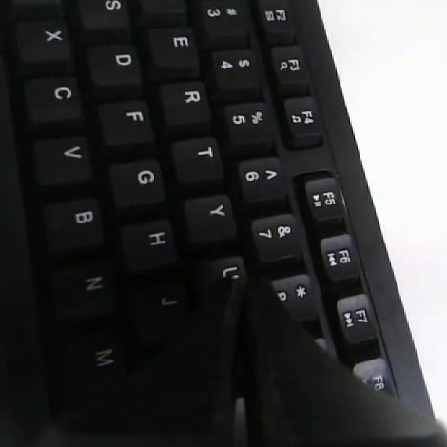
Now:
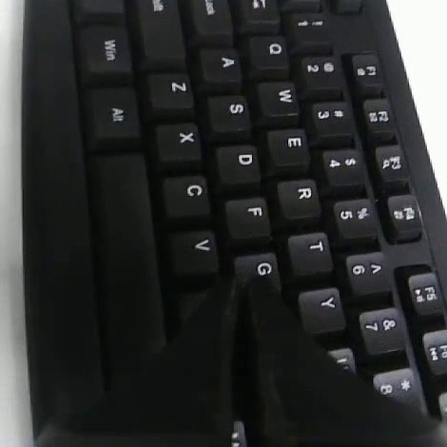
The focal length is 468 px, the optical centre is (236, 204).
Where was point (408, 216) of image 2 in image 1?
[307, 119]
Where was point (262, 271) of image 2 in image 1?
[143, 178]
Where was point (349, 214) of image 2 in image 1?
[242, 118]
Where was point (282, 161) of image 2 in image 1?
[166, 62]
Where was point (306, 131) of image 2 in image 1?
[196, 33]
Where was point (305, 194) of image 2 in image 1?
[193, 97]
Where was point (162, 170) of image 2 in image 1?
[25, 72]
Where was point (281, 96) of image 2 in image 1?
out of view
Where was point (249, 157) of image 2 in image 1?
[128, 58]
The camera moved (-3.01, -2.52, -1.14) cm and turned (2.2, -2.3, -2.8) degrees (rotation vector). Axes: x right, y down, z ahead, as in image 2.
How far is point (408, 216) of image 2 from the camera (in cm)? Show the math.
In image 1: (307, 119)
Lens distortion: small
Corrected for the turn = (307, 119) rotated by (-2.2, 2.3, 2.8) degrees = (329, 141)
Shift in x = 329 − 408 = -79 px
Pixels from centre = 329 − 236 = 93 px
Depth = (focal length × move right − pixels from centre × move ahead) / shift = (468 × (-3.01) − 93 × (-1.14)) / (-79) = (-1408.68 − (-106.02)) / (-79) = -1302.66 / (-79) = 16.5 cm
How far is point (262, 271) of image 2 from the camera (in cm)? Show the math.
In image 1: (143, 178)
Lens distortion: small
Corrected for the turn = (143, 178) rotated by (-2.2, 2.3, 2.8) degrees = (163, 192)
Shift in x = 163 − 262 = -99 px
Pixels from centre = 163 − 236 = -73 px
Depth = (focal length × move right − pixels from centre × move ahead) / shift = (468 × (-3.01) − (-73) × (-1.14)) / (-99) = (-1408.68 − 83.22) / (-99) = -1491.9 / (-99) = 15.1 cm
